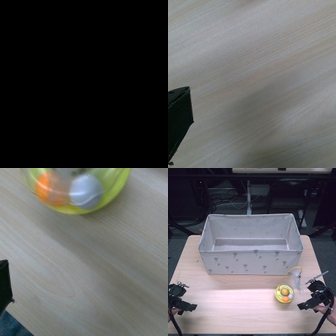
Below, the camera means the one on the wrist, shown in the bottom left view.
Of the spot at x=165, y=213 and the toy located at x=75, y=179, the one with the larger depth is the spot at x=165, y=213.
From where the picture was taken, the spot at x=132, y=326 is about 170 mm away.
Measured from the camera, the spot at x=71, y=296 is 183 mm away.
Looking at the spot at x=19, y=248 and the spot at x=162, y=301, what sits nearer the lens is the spot at x=162, y=301.
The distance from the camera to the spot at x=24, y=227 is 196 mm.
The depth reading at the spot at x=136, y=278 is 171 mm.
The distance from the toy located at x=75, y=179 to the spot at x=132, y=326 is 137 mm.
